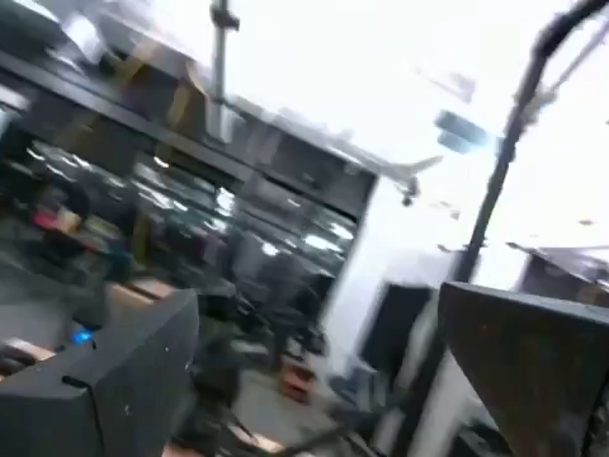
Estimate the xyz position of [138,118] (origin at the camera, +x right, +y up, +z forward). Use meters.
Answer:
(-1.465, 0.970, 3.543)

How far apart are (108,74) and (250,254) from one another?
2.026 meters

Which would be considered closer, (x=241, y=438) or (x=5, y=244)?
(x=241, y=438)

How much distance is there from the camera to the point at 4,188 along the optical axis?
304.6 cm

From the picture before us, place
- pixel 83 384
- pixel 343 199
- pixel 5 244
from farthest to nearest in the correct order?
pixel 343 199, pixel 5 244, pixel 83 384

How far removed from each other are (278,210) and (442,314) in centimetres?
369.1

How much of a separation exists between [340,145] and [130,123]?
6.402 feet

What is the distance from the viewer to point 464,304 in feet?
0.305

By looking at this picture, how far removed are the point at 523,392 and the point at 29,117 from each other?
3991 mm

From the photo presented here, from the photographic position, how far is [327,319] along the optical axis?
3694 mm

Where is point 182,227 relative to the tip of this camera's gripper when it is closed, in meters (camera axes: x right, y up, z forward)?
(-1.075, 0.025, 3.419)

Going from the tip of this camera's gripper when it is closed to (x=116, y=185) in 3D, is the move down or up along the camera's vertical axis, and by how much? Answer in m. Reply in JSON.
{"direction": "up", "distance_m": 0.383}

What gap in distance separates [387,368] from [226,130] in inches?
99.87

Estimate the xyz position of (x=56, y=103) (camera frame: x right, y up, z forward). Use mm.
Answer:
(-2081, 1049, 3305)

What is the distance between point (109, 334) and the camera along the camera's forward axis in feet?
0.250

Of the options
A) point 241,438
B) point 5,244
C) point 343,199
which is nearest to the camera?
point 241,438

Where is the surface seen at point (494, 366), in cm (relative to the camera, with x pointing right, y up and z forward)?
(3.8, -2.7, 8.3)

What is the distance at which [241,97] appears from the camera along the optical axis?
387.7 cm

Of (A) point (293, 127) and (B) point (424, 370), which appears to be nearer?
(B) point (424, 370)

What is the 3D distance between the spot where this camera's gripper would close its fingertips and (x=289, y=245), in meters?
3.637

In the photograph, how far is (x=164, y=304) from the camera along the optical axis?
92 mm

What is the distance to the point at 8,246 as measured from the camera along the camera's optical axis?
304.8 cm

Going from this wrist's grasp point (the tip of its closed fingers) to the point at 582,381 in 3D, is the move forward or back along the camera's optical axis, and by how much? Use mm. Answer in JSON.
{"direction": "back", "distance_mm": 48}

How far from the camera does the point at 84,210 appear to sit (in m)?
3.283

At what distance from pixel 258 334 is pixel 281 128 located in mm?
3440

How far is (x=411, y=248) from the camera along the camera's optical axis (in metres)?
3.962

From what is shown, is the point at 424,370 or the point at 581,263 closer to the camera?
the point at 424,370
